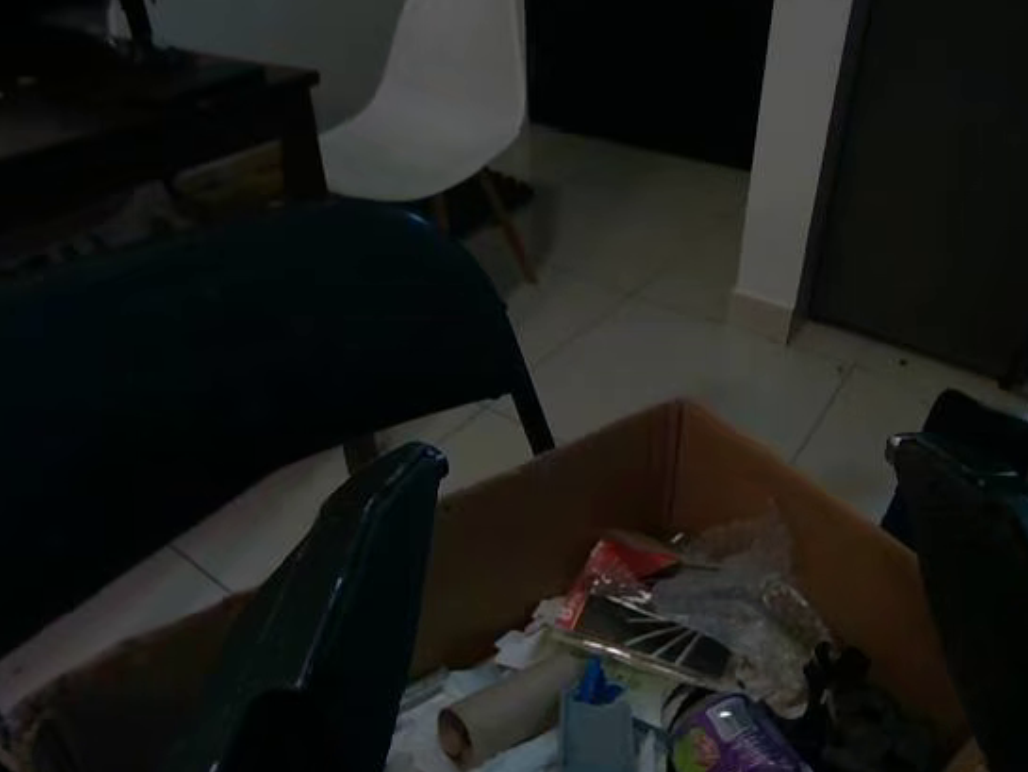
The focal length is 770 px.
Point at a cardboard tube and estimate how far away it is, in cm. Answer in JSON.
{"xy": [512, 710], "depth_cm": 47.2}
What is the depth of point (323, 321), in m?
0.548
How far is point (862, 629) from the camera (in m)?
0.517
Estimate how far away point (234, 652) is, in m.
0.068
